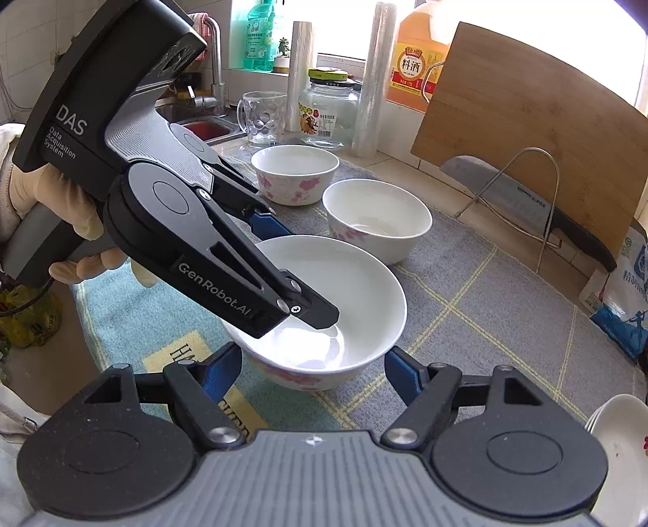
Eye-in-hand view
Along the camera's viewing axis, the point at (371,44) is 37.7 centimetres out.
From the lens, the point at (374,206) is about 33.3 centimetres away.
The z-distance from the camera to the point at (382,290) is 16.9 centimetres.
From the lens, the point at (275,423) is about 18.4 centimetres away.
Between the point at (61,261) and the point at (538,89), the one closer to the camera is the point at (61,261).
